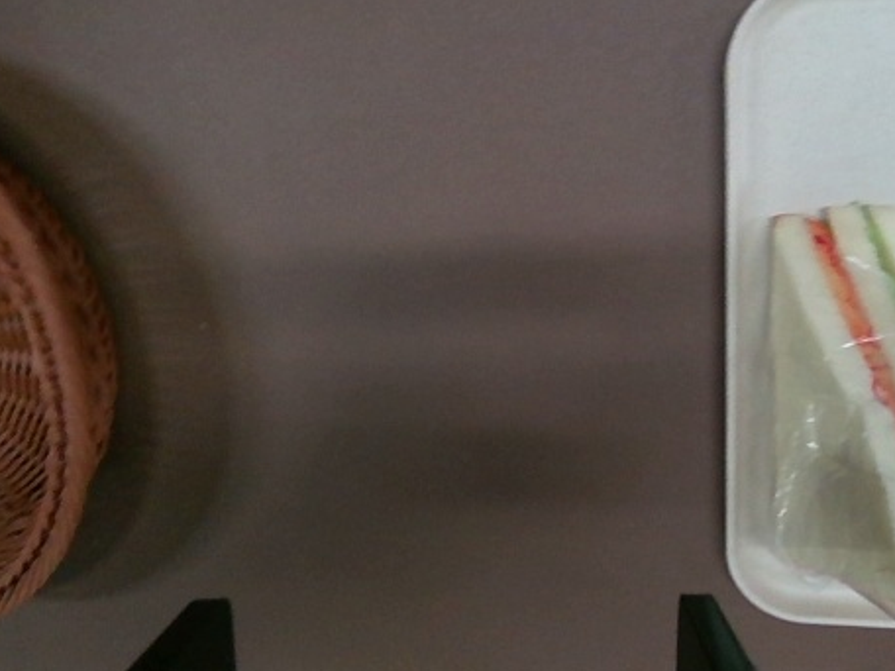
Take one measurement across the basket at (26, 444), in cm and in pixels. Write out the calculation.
Real size ~ 20.0 cm
Edges: (22, 177), (22, 601)
Apparent size = 601 - 177 = 424 px
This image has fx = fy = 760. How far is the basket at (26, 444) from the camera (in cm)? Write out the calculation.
Distance = focal length * real size / apparent size = 760 * 20.0 / 424 = 35.8 cm
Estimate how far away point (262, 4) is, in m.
0.322
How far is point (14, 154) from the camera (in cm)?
36.4
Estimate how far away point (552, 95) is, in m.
0.307
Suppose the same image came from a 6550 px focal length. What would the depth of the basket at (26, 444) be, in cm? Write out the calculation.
Distance = focal length * real size / apparent size = 6550 * 20.0 / 424 = 309.0 cm
